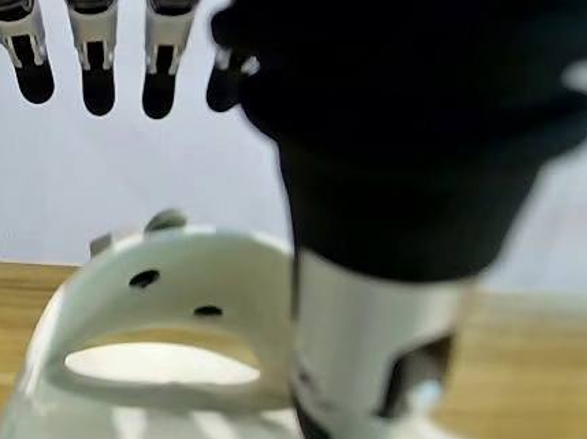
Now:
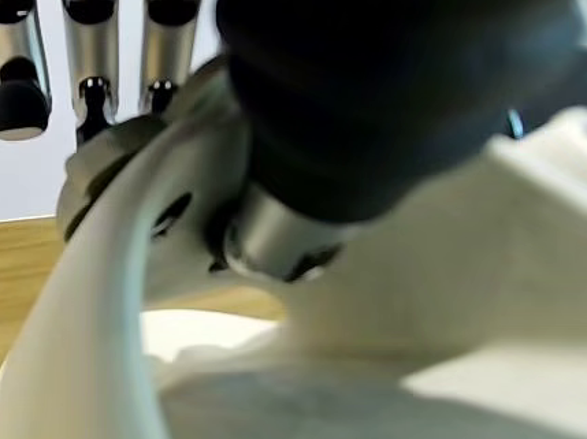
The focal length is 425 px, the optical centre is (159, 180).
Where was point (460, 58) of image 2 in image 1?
on the gripper
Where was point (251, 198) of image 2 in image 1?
on the gripper
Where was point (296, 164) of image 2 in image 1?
on the gripper
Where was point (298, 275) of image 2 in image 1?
on the gripper
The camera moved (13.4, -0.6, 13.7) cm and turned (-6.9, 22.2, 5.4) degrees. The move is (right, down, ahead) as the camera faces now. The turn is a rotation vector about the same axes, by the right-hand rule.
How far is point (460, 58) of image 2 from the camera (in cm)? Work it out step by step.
Match in image 1: it moves with the camera, so can't triangulate
Estimated depth ≈ 4.3 cm
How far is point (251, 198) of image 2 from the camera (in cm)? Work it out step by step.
Match in image 1: it moves with the camera, so can't triangulate
Estimated depth ≈ 7.2 cm
